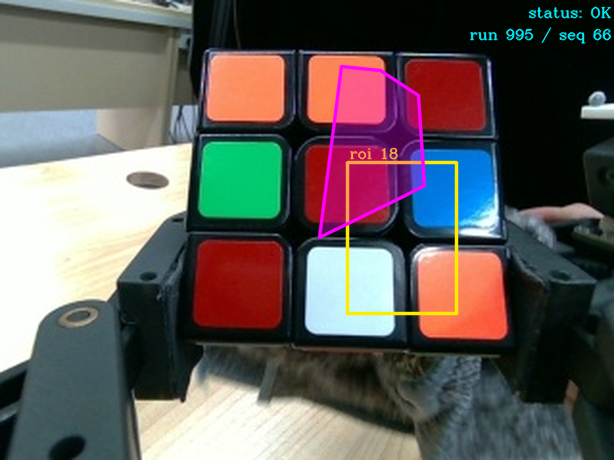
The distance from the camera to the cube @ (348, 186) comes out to 8.2 cm.
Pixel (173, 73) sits 178.7 cm from the camera.
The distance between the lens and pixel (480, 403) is 14.0 cm.
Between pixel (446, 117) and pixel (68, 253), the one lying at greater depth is pixel (68, 253).
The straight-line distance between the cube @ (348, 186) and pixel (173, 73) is 192.7 cm.
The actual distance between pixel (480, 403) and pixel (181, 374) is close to 10.6 cm.
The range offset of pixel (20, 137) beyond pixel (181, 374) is 176.1 cm.
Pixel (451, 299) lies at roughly 7.6 cm from the camera.
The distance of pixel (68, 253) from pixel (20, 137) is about 192.5 cm.
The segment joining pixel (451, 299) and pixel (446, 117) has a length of 3.7 cm.
